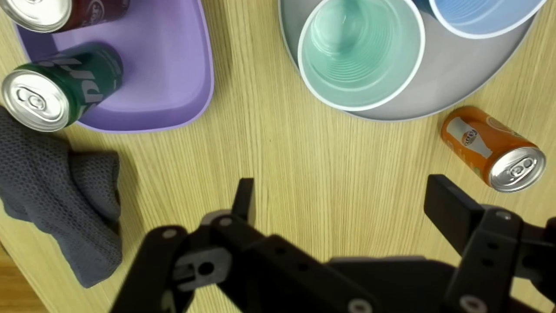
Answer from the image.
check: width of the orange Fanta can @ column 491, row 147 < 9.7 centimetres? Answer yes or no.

yes

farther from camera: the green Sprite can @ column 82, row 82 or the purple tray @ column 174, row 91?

I think the purple tray.

